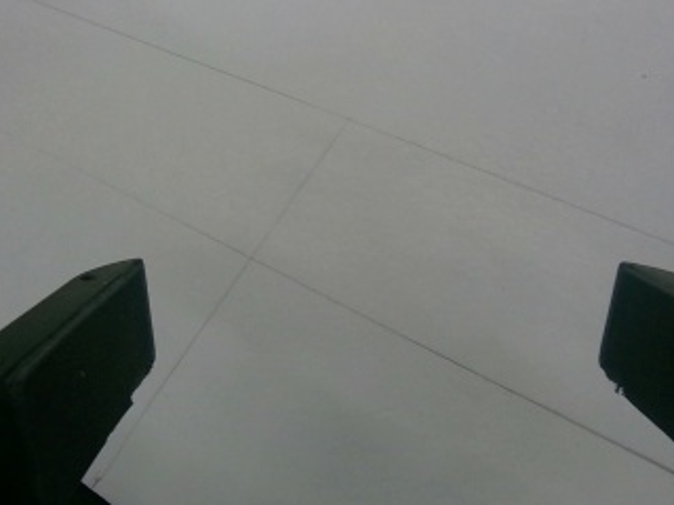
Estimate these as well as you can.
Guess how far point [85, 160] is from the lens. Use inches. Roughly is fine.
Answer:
10
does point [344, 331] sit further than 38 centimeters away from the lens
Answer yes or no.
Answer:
no
